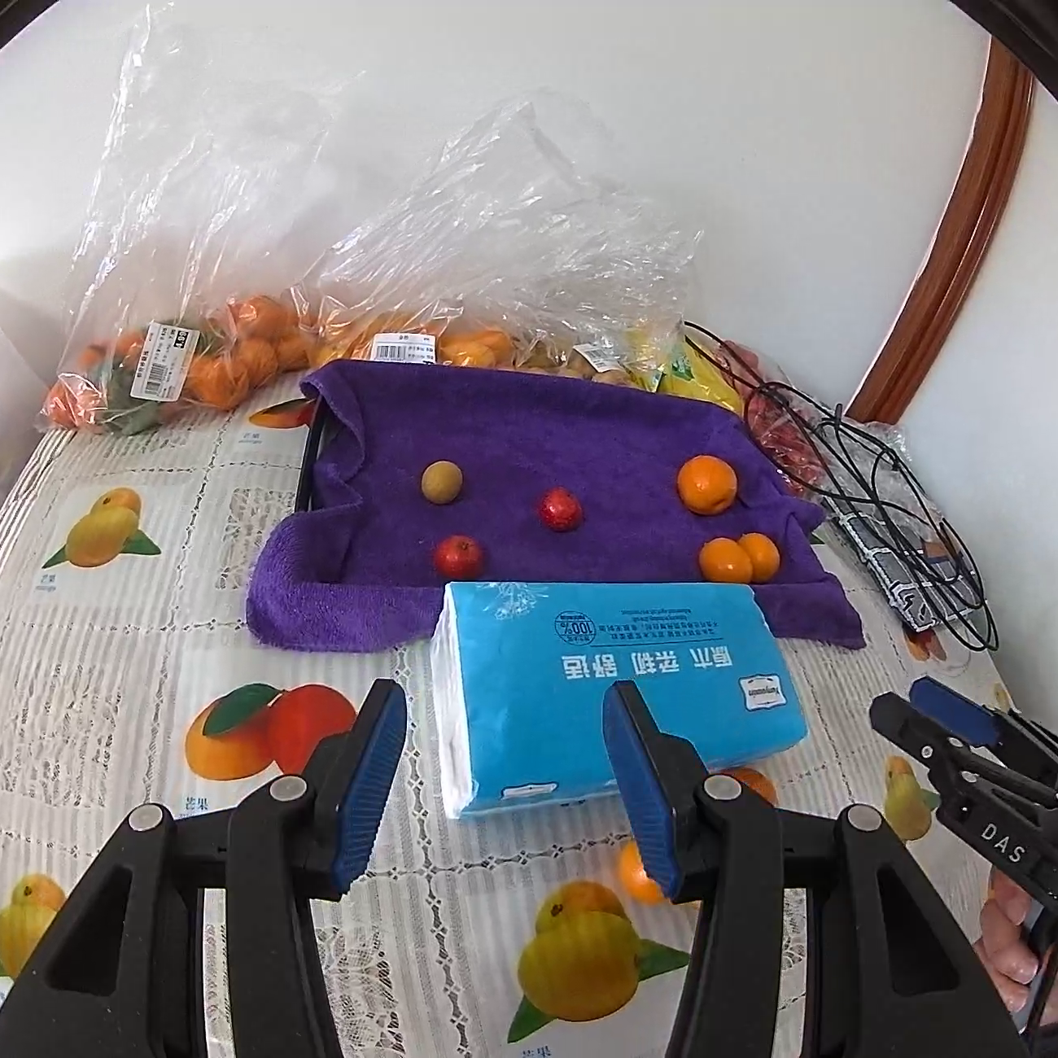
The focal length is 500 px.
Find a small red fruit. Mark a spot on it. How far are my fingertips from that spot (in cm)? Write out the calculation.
Where the fingertips would meet: at (504, 695), depth ≈ 13.1 cm
Small red fruit: at (456, 556), depth ≈ 25.3 cm
Forward = object depth - fingertip depth = 25.3 - 13.1 = 12.2 cm
Right of the fingertips ≈ -2.4 cm
Down from the fingertips ≈ -3.9 cm
Straight-line distance = sqrt(forward^2 + right^2 + down^2) = sqrt(12.2^2 + (-2.4)^2 + (-3.9)^2) = 13.0 cm
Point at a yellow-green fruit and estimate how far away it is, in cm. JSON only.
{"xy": [578, 971], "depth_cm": 15.1}
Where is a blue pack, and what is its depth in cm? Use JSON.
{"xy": [523, 659], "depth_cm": 17.8}
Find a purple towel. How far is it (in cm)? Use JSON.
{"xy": [623, 435], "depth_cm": 39.4}
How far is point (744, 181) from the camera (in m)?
0.347
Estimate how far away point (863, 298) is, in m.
0.460
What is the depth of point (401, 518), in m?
0.285
